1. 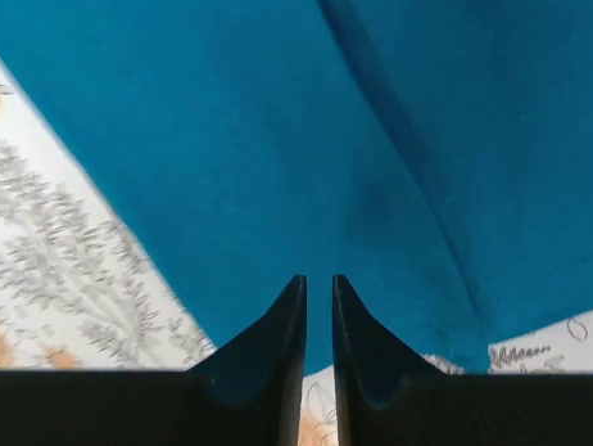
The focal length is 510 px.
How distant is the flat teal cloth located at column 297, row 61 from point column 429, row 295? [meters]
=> About 0.094 meters.
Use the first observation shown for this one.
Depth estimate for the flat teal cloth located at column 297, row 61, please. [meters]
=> The camera is 0.154 meters from the flat teal cloth located at column 297, row 61.
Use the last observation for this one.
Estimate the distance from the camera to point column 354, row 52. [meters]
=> Close to 0.149 meters.
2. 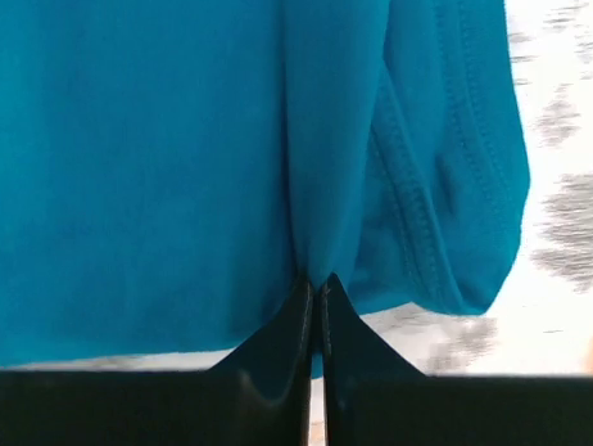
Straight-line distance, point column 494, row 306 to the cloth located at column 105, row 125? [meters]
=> It comes to 0.138 meters.
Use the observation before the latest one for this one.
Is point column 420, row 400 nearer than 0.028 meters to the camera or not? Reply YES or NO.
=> NO.
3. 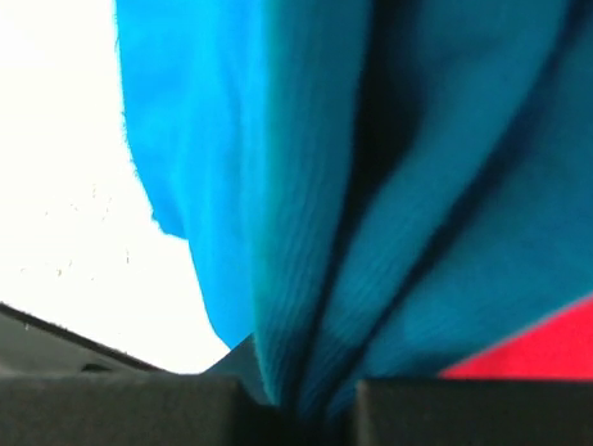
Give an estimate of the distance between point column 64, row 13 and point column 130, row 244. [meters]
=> Estimated: 0.124 meters.
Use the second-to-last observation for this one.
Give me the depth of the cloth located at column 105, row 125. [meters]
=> 0.131 meters, roughly.
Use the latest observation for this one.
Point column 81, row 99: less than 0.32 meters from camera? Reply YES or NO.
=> YES.
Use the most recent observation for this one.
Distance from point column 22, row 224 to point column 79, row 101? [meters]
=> Looks like 0.091 meters.
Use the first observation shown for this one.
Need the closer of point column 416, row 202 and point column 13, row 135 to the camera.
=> Looks like point column 416, row 202.
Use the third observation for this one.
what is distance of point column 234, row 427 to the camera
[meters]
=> 0.038 meters or so.
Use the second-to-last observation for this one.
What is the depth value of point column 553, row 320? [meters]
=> The camera is 0.182 meters from point column 553, row 320.
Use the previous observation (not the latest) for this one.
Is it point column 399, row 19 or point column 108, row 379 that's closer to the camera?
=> Point column 108, row 379, by the look of it.
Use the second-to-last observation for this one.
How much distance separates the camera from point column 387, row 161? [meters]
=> About 0.144 meters from the camera.
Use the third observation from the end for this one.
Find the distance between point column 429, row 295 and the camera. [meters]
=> About 0.183 meters.
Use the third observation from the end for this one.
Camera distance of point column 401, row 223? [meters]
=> Point column 401, row 223 sits about 0.173 meters away.
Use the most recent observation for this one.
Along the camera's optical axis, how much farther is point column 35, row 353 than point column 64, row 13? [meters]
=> 0.140 meters, approximately.
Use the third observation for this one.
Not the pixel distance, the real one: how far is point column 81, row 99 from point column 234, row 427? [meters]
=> Estimated: 0.233 meters.
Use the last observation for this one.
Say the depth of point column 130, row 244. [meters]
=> Maybe 0.288 meters.
